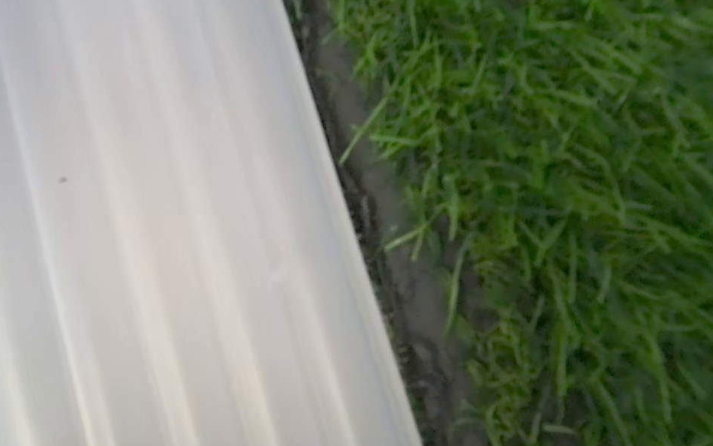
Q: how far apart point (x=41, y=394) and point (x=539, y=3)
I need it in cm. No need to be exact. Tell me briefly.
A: The distance of point (x=41, y=394) from point (x=539, y=3) is about 13cm.
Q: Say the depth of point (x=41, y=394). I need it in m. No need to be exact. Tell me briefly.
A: The camera sees point (x=41, y=394) at a depth of 0.09m.
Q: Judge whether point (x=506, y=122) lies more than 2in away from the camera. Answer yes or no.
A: Yes.
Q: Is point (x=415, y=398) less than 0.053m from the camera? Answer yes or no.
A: No.
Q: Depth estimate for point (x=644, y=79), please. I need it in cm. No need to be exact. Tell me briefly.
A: Measured from the camera, point (x=644, y=79) is 12cm away.
